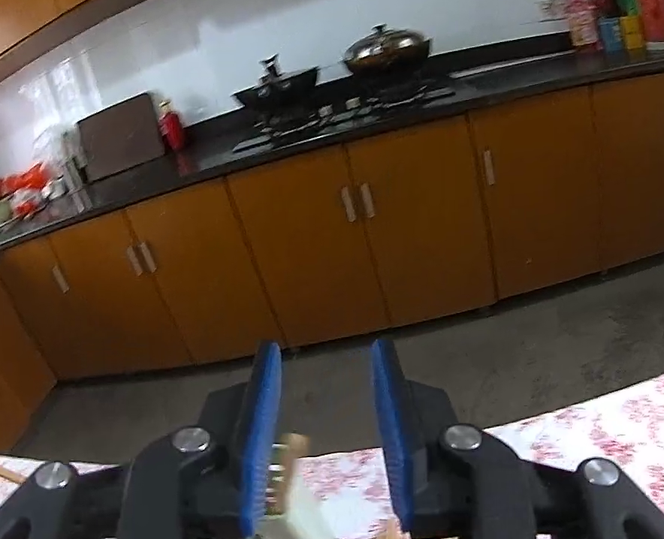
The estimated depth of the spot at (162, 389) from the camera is 170.2 cm.
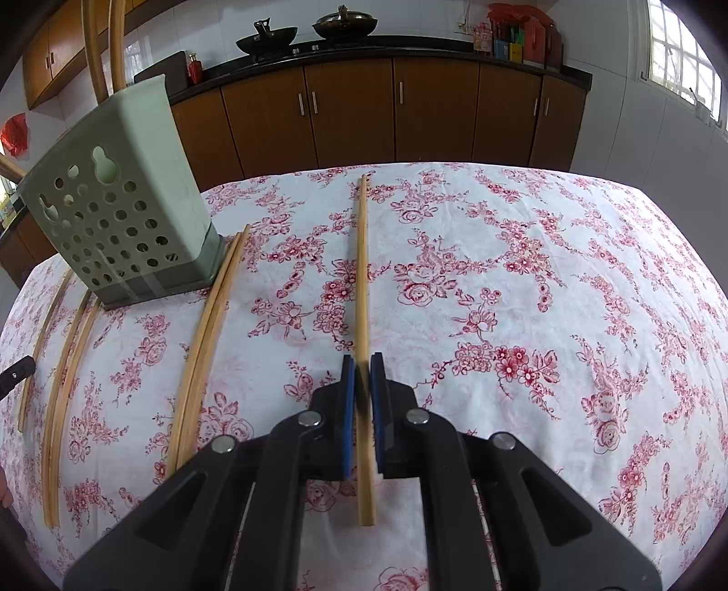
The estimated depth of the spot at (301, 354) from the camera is 13.7 cm.
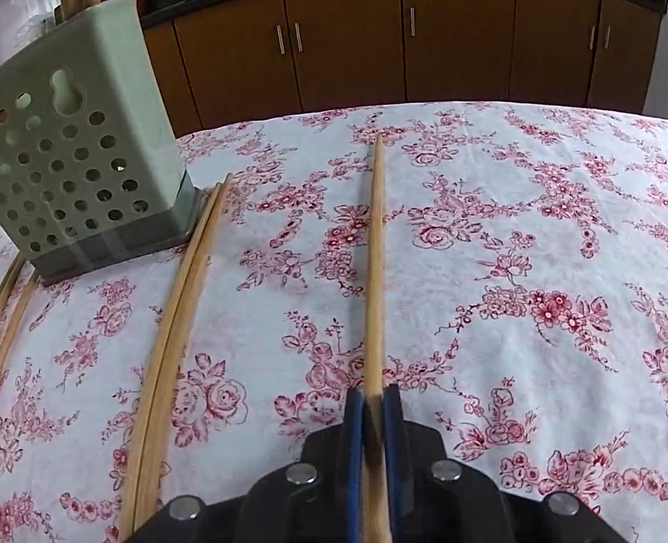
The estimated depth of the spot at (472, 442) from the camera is 11.0 cm.
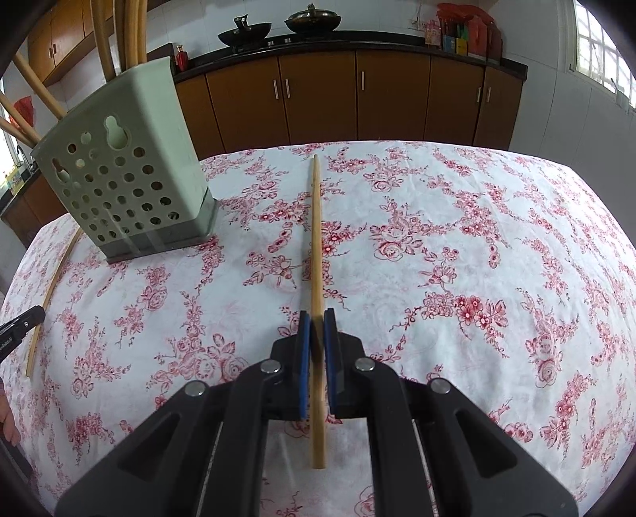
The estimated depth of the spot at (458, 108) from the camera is 104.8 cm.
